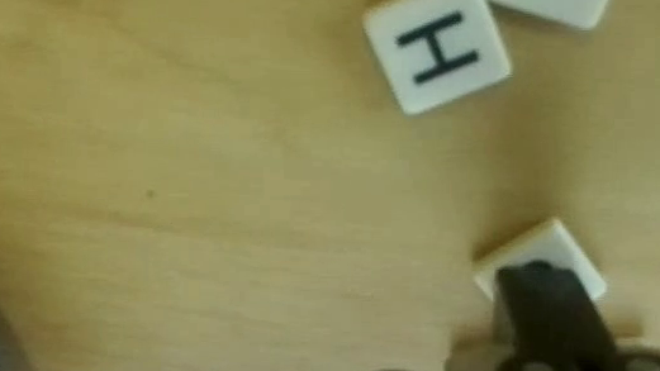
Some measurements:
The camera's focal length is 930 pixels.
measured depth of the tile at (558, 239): 6.6 inches
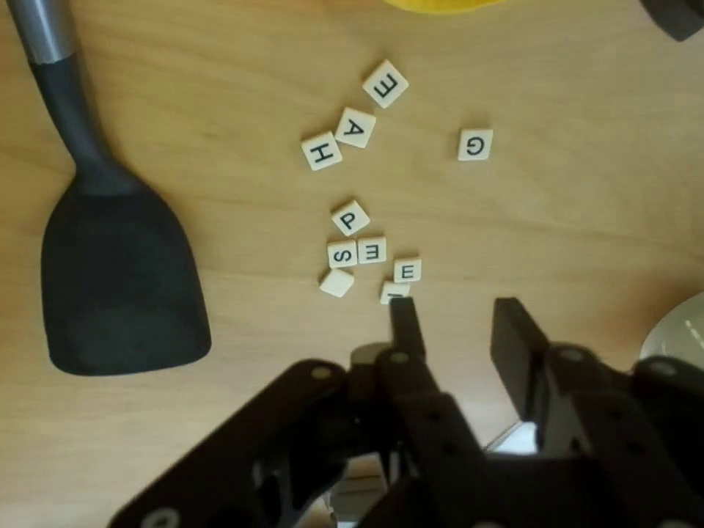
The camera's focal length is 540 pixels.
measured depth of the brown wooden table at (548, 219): 14.2 inches
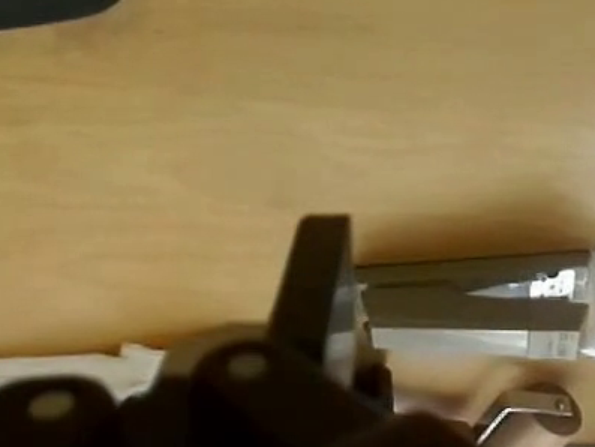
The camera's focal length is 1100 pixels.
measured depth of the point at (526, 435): 29.1 inches
